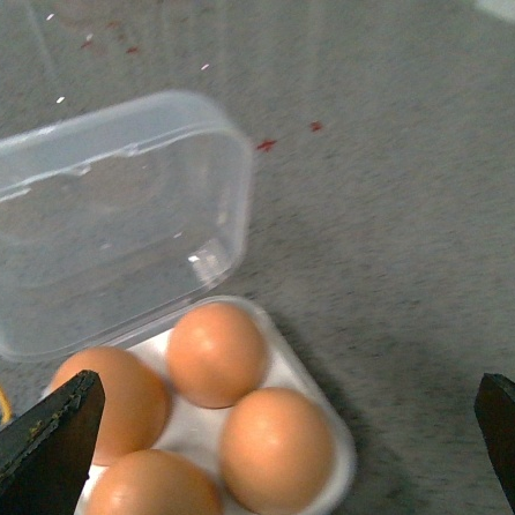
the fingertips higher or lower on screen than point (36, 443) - Higher.
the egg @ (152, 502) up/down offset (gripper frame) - Down: 5.4 centimetres.
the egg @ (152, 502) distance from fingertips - 6.5 centimetres.
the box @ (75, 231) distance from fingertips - 11.7 centimetres.
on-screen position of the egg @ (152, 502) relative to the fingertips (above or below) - Below.
